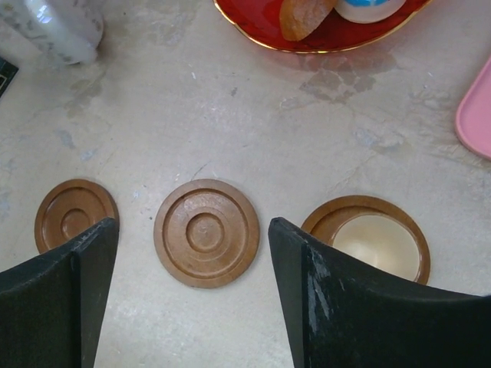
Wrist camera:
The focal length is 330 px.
Horizontally in the photo, is the path from the brown saucer at pixel x=207, y=228 to the mug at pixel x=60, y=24 to the right or to the left?
Answer:
left
would the gripper's fingertips end up beyond the brown saucer at pixel x=207, y=228 after going 5 centimeters forward? (yes/no)
Answer:
no
To be placed on the brown saucer at pixel x=207, y=228, does the mug have to go down or up in the frame?
Answer:
down
